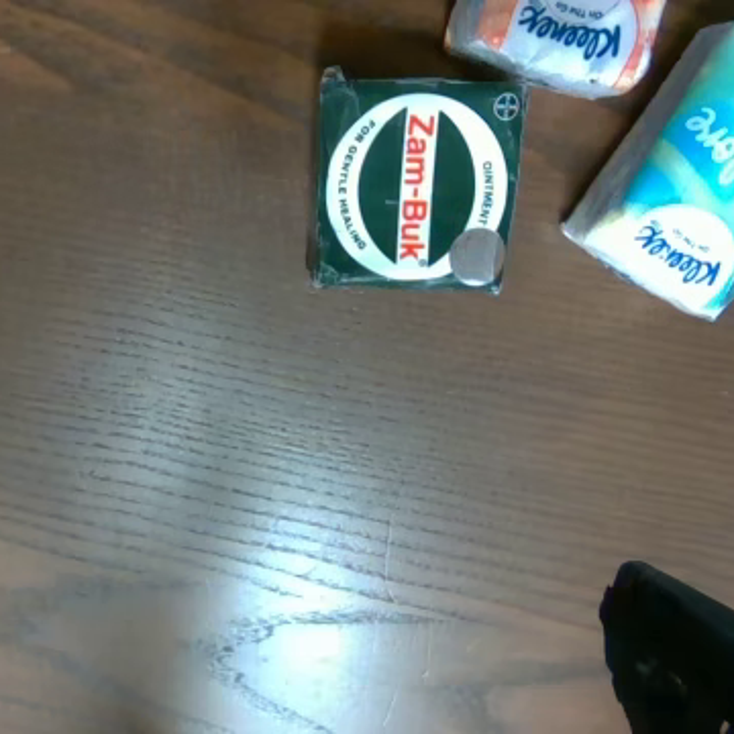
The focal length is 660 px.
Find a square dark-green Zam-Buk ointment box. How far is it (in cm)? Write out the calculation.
Pixel: (418, 164)
Edges: (408, 287), (425, 80)
Apparent span = sqrt((425 - 408)^2 + (287 - 80)^2) = 208 px
Actual span: about 6.1 cm
Distance from the camera = focal length * actual span / apparent span = 660 * 6.1 / 208 = 19.4 cm
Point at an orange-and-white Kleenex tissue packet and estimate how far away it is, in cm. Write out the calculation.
Pixel: (571, 43)
Edges: (449, 48), (651, 48)
Apparent span = 651 - 449 = 202 px
Actual span: about 5.5 cm
Distance from the camera = focal length * actual span / apparent span = 660 * 5.5 / 202 = 18.0 cm
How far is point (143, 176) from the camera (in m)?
0.226
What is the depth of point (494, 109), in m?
0.195
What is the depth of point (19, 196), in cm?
22.9
